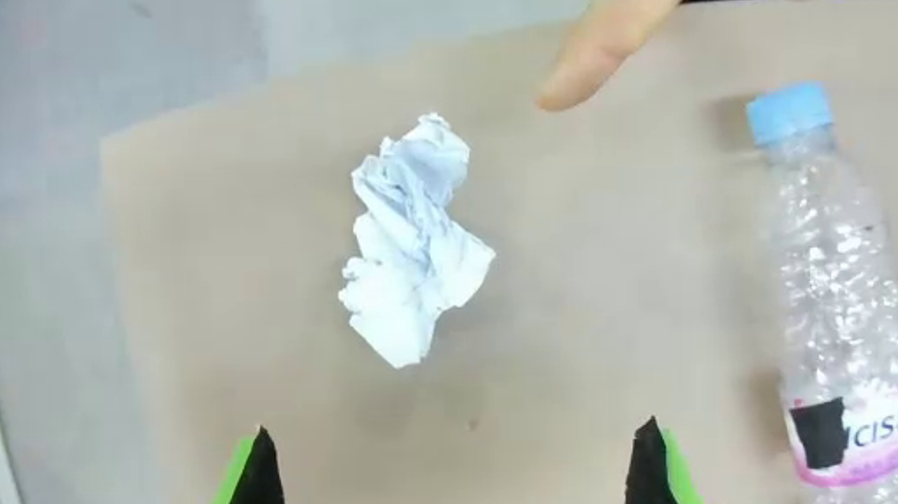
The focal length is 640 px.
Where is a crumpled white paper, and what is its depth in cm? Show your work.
Location: (413, 239)
Edge pixels: (405, 365), (435, 112)
Span in pixels = sqrt((435 - 405)**2 + (365 - 112)**2) = 255 px
Actual span ~ 8.0 cm
Depth = focal length * actual span / span in pixels = 640 * 8.0 / 255 = 20.1 cm
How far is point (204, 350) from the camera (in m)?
0.24
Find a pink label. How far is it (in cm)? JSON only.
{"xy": [879, 441], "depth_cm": 17.5}
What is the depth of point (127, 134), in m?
0.24
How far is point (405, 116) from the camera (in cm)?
23.4
